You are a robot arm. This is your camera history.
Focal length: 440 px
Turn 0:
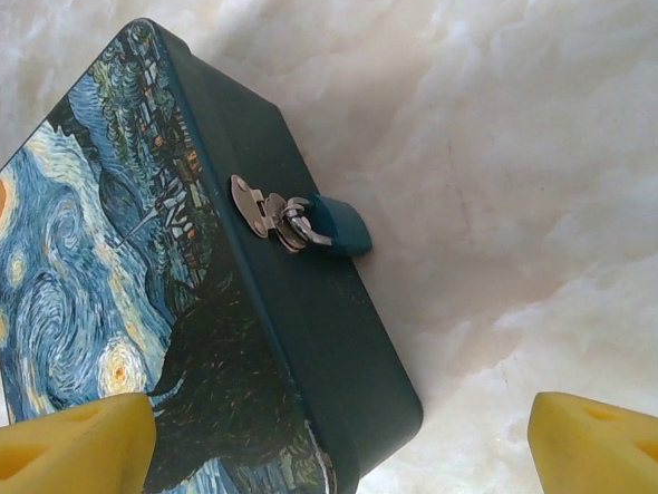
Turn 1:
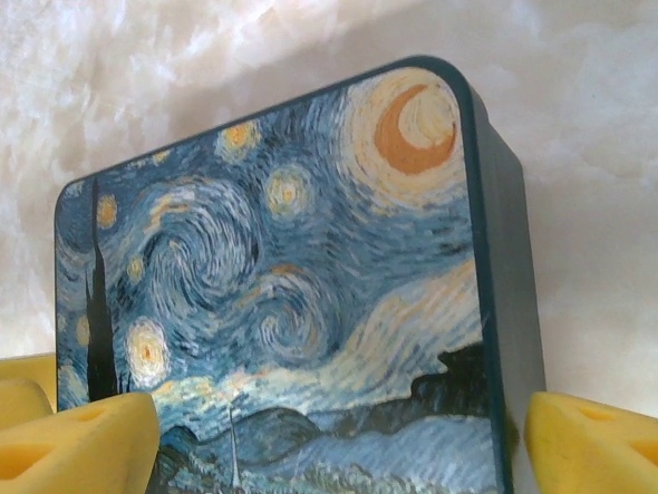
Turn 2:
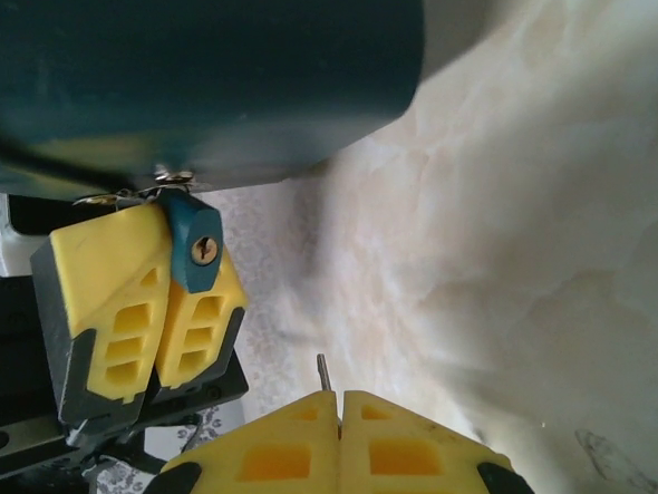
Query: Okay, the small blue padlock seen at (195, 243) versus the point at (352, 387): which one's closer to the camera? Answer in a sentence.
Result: Of the point at (352, 387) and the small blue padlock seen at (195, 243), the one nearer the lens is the small blue padlock seen at (195, 243).
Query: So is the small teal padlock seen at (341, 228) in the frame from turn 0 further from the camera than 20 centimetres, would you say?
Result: No
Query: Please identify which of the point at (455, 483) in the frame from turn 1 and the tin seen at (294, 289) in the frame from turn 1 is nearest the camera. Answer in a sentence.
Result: In the comparison between the point at (455, 483) in the frame from turn 1 and the tin seen at (294, 289) in the frame from turn 1, the closer to the camera is the point at (455, 483) in the frame from turn 1.
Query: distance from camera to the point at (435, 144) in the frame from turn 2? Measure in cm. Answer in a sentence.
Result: The image puts the point at (435, 144) in the frame from turn 2 at a depth of 9.7 centimetres.
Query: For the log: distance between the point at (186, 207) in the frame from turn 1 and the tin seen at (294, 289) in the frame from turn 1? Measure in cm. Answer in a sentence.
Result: Taking depth into account, the point at (186, 207) in the frame from turn 1 and the tin seen at (294, 289) in the frame from turn 1 are 4.9 centimetres apart.
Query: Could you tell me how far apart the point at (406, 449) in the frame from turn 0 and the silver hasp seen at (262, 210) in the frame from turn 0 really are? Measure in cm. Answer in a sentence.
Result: In the real scene, the point at (406, 449) in the frame from turn 0 and the silver hasp seen at (262, 210) in the frame from turn 0 are separated by 10.7 centimetres, point to point.
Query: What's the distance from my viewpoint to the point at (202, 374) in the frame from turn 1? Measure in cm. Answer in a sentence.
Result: The distance between the camera and the point at (202, 374) in the frame from turn 1 comes out to 13.2 centimetres.
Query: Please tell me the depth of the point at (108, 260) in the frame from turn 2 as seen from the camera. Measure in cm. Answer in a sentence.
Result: The point at (108, 260) in the frame from turn 2 is at a depth of 12.3 centimetres.
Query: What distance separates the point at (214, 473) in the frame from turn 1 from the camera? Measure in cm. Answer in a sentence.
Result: The range from the camera to the point at (214, 473) in the frame from turn 1 is 12.7 centimetres.
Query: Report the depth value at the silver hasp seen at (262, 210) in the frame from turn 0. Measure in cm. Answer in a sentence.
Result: The camera sees the silver hasp seen at (262, 210) in the frame from turn 0 at a depth of 13.5 centimetres.
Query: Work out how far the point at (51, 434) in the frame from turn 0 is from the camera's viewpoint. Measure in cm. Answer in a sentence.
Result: The camera depth at the point at (51, 434) in the frame from turn 0 is 7.4 centimetres.
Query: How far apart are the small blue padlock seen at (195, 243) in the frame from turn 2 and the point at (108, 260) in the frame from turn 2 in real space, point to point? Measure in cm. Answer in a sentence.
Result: The actual distance between the small blue padlock seen at (195, 243) in the frame from turn 2 and the point at (108, 260) in the frame from turn 2 is close to 2.4 centimetres.
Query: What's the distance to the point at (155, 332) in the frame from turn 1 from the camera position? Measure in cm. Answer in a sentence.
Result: Measured from the camera, the point at (155, 332) in the frame from turn 1 is 14.5 centimetres away.
